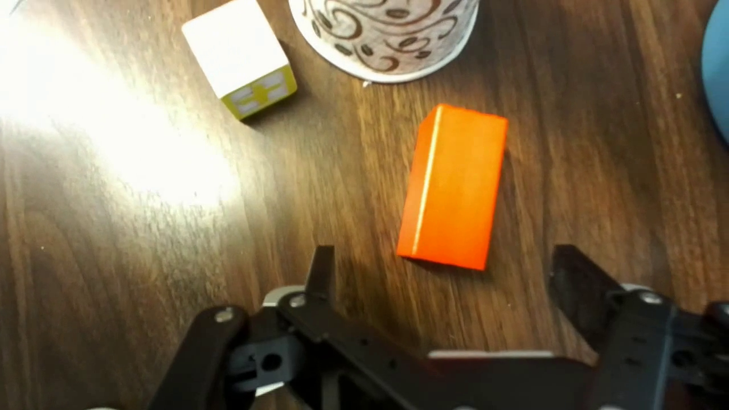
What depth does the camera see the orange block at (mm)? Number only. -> 153
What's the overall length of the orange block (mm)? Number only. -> 58
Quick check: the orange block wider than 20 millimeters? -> yes
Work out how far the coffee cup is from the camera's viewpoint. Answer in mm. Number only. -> 151
